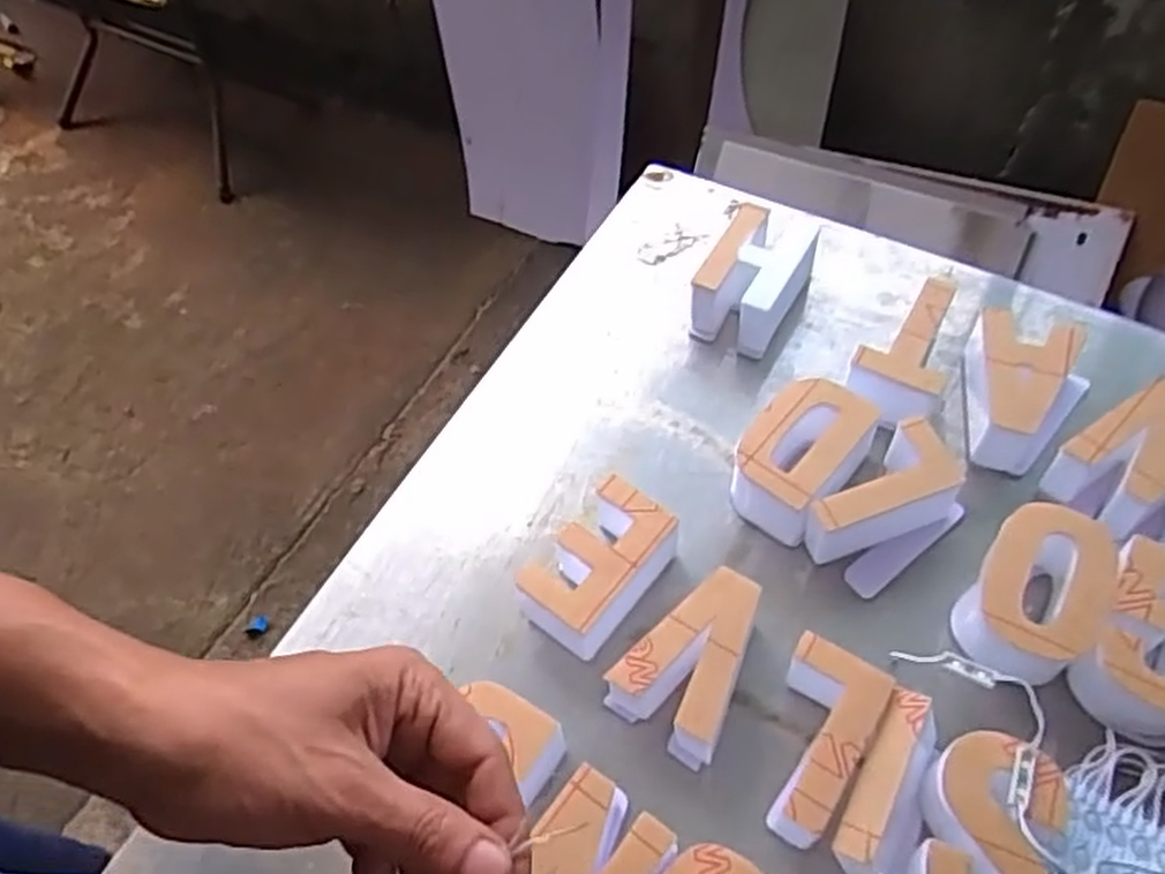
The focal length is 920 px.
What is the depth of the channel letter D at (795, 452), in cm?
52.6
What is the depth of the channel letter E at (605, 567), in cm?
49.8
